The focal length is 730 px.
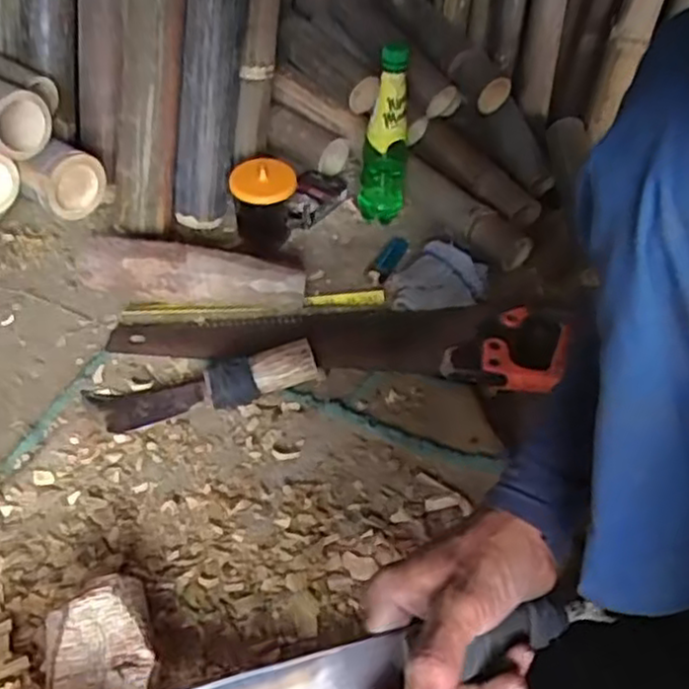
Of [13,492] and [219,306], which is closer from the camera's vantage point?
[13,492]

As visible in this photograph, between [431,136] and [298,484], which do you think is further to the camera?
[431,136]

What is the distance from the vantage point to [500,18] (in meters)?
1.059

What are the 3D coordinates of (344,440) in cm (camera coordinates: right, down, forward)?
(0.0, 9.3, 71.0)

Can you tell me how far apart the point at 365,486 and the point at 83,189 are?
1.479 ft

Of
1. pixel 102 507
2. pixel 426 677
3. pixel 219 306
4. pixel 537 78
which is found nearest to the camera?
pixel 426 677

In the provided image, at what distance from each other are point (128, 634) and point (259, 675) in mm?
179

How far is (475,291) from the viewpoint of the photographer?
0.832 m

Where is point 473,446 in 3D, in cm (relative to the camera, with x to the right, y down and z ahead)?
(12.2, 9.7, 69.7)

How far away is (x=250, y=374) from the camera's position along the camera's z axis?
719 millimetres

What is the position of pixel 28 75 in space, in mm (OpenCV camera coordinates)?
(-351, -298, 813)

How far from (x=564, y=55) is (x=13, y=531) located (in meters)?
0.913

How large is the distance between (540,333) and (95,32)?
60.6cm

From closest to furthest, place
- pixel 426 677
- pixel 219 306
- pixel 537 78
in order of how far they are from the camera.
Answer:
pixel 426 677
pixel 219 306
pixel 537 78

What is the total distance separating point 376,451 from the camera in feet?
2.309

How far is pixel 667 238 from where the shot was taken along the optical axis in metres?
0.264

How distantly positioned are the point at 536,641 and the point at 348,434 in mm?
316

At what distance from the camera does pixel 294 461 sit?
27.29 inches

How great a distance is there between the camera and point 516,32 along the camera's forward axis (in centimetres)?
104.9

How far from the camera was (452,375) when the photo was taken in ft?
2.477

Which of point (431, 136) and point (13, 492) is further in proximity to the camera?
point (431, 136)

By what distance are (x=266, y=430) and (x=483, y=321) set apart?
26.9 centimetres

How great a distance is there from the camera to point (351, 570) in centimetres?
62.2
